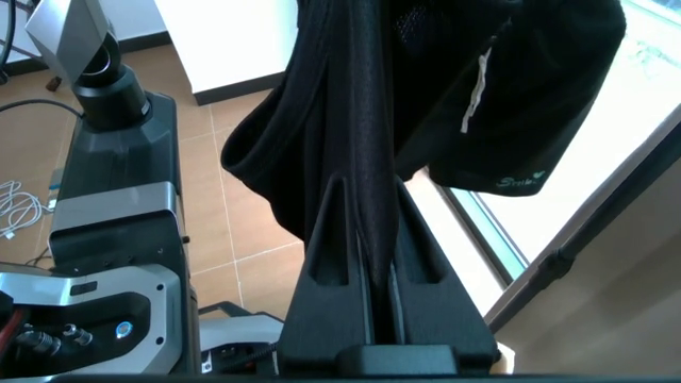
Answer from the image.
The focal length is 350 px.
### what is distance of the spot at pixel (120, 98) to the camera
around 47.5 centimeters

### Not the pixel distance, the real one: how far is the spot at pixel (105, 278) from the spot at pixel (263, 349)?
around 60.9 centimeters

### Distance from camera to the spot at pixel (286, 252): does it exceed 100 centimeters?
yes

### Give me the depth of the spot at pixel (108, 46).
around 43.2 centimeters

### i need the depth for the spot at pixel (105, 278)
around 38.3 centimeters

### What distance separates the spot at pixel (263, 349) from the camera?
around 89.9 centimeters

